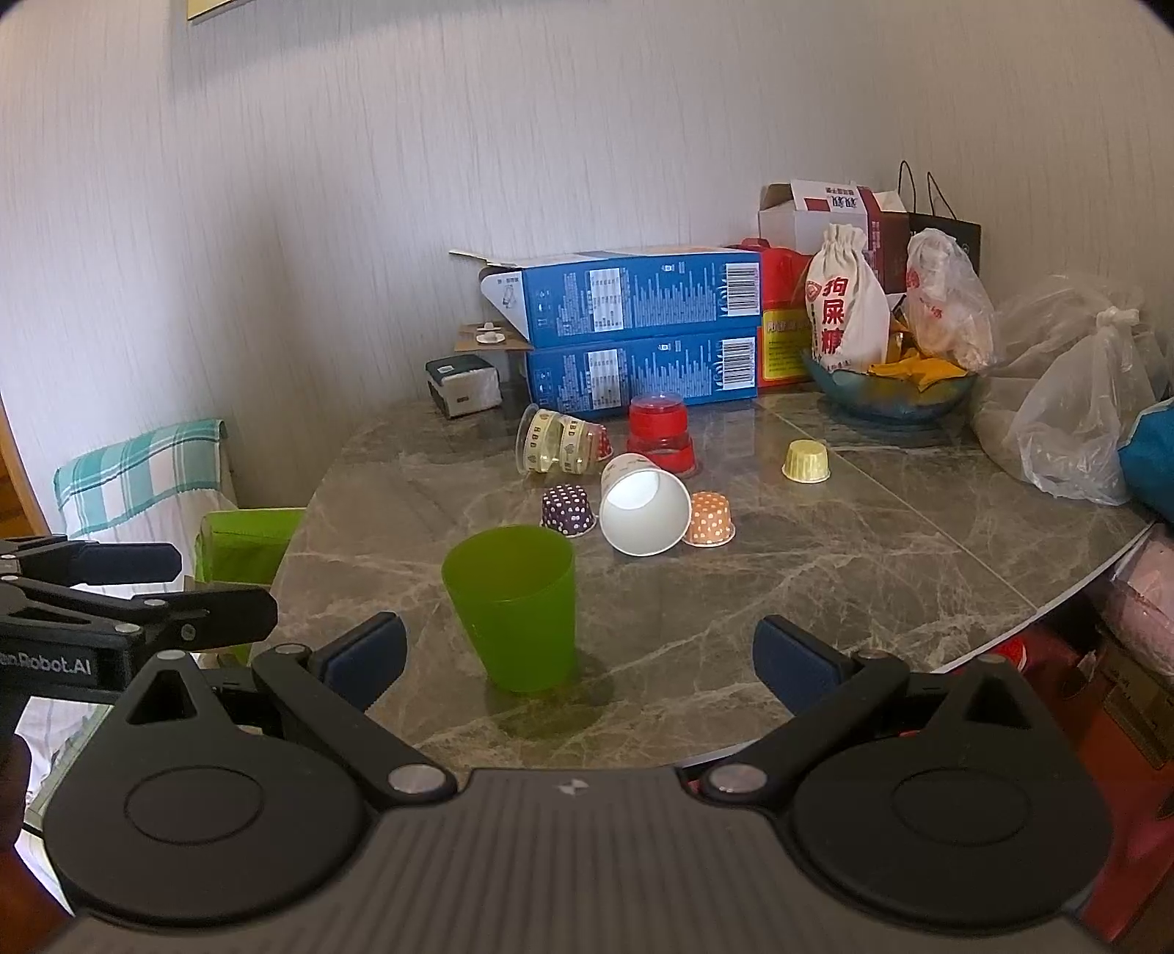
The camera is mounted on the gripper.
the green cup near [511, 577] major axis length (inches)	3.9
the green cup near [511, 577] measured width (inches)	2.5
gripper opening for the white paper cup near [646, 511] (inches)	2.8
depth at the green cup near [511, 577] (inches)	12.6
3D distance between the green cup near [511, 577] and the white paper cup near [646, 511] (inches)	5.4
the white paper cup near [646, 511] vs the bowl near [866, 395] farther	bowl
